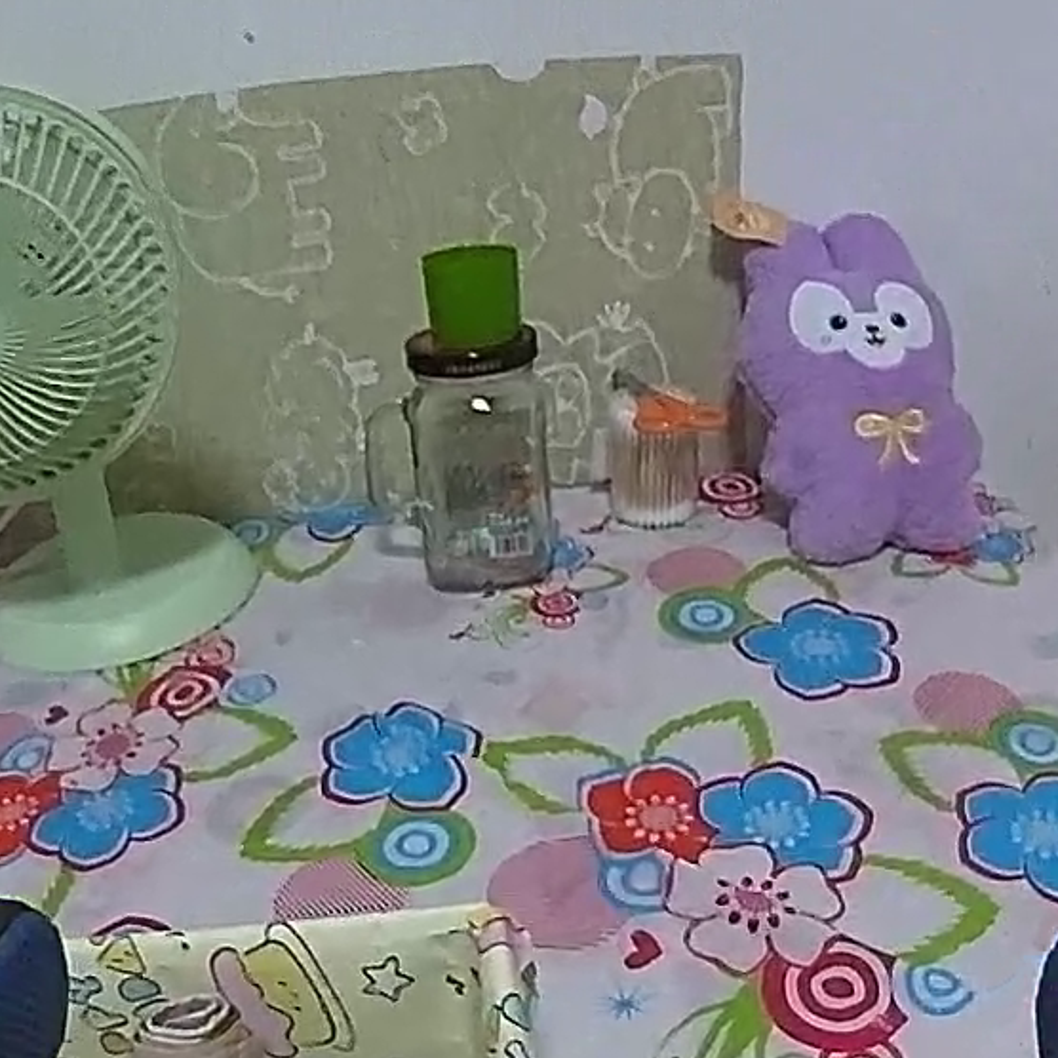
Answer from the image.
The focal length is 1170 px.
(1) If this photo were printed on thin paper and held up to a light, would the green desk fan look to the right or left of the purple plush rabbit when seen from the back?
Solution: right
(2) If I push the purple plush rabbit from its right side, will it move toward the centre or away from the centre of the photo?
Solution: toward the centre
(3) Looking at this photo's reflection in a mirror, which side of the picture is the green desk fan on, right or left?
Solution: right
